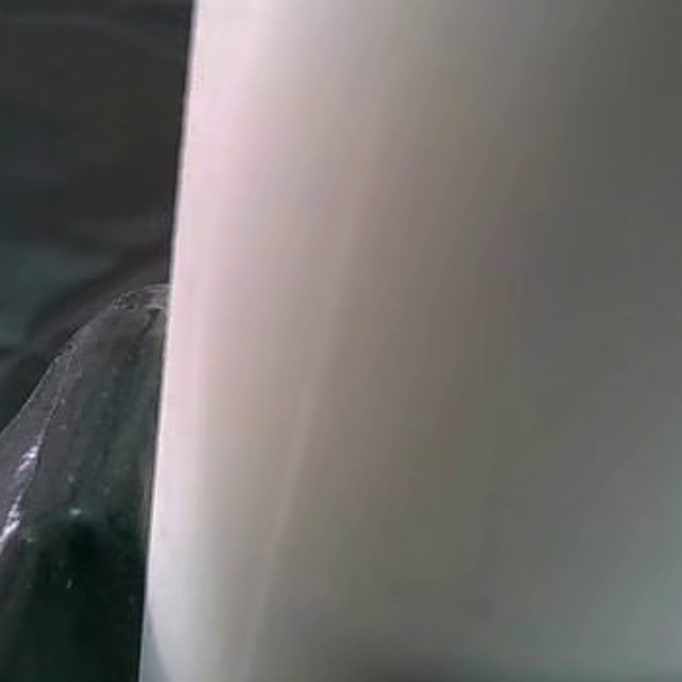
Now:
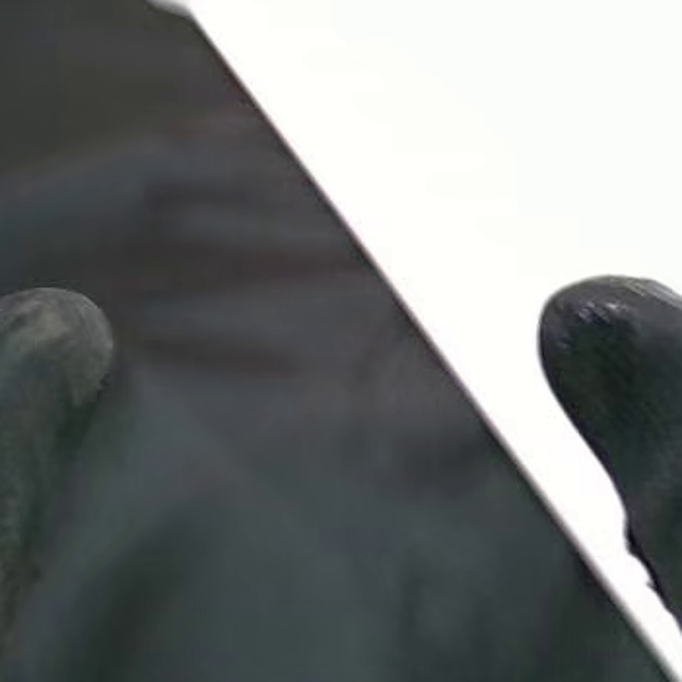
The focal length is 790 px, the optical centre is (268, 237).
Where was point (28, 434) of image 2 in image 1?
on the gripper
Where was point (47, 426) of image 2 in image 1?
on the gripper
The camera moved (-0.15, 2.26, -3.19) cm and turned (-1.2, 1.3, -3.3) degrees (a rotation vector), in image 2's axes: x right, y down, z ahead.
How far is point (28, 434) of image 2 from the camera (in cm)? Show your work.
Same point in image 1: it moves with the camera, so can't triangulate
Estimated depth ≈ 7.5 cm
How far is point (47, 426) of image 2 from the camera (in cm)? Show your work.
Same point in image 1: it moves with the camera, so can't triangulate
Estimated depth ≈ 7.9 cm
